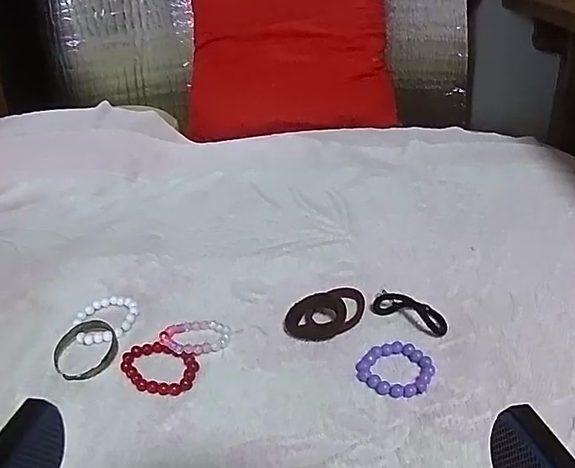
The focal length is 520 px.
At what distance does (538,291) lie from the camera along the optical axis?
1.434ft

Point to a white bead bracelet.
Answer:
[108, 313]

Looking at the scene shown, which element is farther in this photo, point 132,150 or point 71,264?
point 132,150

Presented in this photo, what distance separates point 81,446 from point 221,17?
930 mm

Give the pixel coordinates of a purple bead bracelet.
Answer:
[396, 369]

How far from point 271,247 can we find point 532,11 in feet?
2.33

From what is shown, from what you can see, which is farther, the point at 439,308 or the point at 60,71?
the point at 60,71

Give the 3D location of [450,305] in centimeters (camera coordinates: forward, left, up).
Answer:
(43.3, -14.3, -6.2)

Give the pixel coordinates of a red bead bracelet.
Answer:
[161,371]

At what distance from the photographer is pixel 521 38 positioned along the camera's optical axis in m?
1.05

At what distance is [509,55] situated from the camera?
3.536 feet

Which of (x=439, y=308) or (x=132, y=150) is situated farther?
(x=132, y=150)

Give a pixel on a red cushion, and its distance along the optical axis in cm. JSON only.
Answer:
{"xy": [291, 49], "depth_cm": 96.9}

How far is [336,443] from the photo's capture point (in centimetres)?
32.2

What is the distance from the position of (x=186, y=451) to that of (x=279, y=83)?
76.9cm

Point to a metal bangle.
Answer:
(85, 355)

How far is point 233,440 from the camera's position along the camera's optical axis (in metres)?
0.33

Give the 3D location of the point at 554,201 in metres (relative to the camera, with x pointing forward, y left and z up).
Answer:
(0.584, -0.333, 0.043)

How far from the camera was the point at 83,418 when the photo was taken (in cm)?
35.2

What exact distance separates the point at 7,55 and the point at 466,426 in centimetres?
121.3

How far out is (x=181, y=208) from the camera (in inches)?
25.32

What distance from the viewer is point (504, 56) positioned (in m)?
1.08
